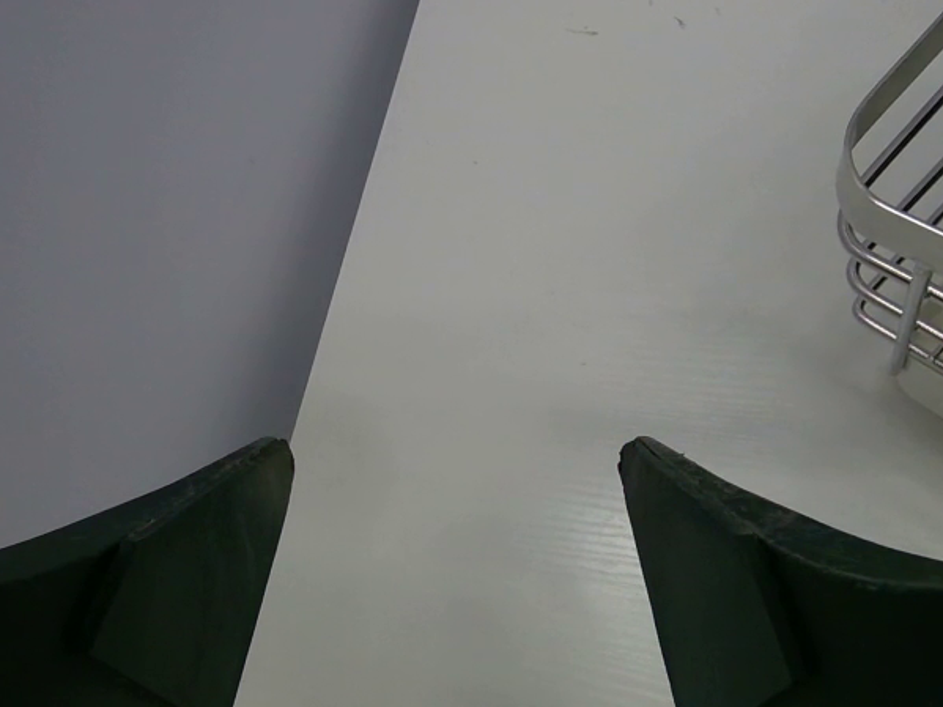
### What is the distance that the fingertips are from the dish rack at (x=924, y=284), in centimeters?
approx 11.5 cm

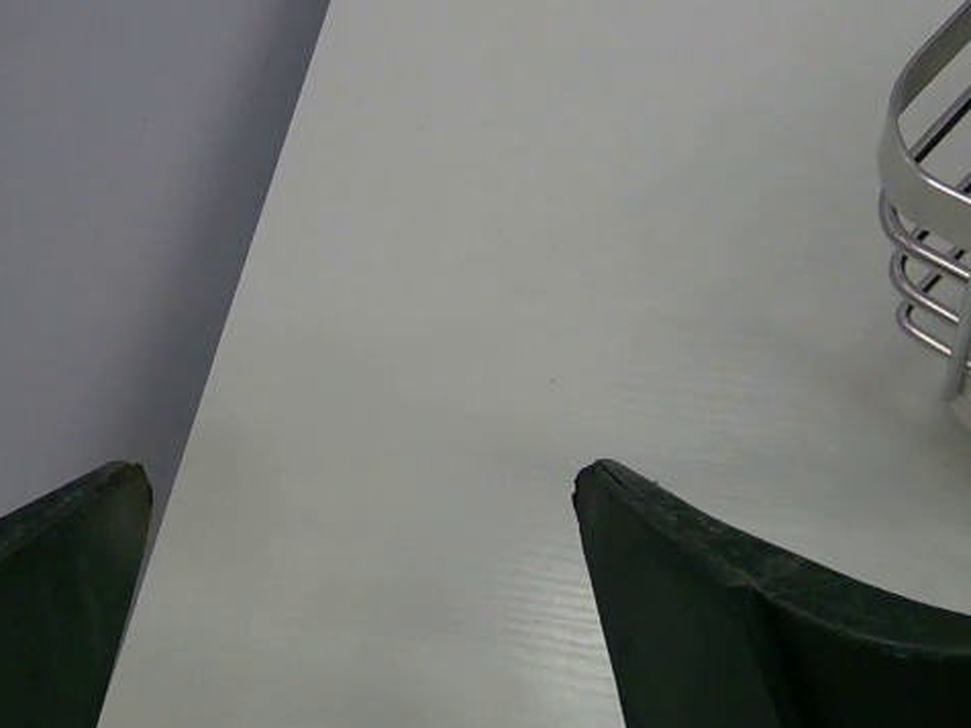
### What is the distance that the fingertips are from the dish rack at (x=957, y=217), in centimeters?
approx 11.5 cm

